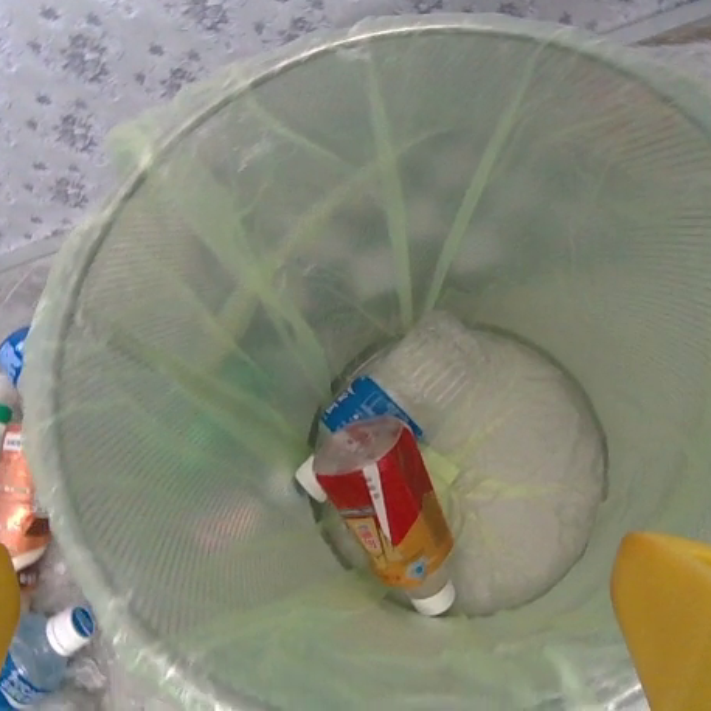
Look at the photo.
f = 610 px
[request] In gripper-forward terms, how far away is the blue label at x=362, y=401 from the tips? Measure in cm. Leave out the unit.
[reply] 30.0
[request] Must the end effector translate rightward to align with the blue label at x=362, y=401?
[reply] yes
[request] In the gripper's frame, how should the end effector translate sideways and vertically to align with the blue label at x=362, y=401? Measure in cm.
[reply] right 3.9 and down 15.1
